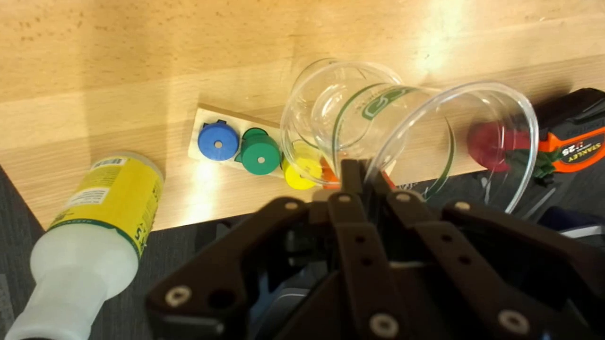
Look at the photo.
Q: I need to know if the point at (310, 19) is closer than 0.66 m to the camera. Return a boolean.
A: True
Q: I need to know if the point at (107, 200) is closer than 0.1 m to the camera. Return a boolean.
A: False
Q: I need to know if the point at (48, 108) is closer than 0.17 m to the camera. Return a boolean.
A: False
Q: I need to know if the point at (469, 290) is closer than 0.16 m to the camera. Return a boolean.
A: True
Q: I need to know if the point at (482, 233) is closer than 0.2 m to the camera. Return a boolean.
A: True
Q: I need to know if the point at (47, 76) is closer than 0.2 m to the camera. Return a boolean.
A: False
